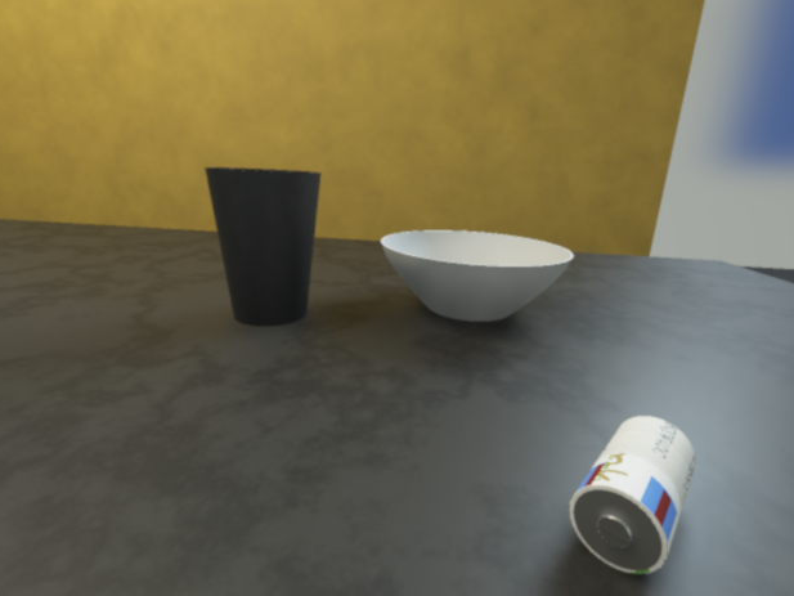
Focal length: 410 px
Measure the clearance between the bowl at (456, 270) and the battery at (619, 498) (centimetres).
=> 12.3 cm
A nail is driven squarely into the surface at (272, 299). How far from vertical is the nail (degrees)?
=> 84°
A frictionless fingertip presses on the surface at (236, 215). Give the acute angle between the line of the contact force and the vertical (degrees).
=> 84°
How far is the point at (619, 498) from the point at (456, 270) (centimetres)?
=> 17.0 cm
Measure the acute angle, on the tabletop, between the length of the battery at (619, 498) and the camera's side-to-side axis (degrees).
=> 48°
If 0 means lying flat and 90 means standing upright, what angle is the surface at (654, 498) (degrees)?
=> 31°
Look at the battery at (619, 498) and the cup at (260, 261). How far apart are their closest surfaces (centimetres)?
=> 20.9 cm
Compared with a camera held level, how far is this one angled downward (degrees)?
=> 18°
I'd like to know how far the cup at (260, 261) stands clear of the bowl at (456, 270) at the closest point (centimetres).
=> 5.1 cm
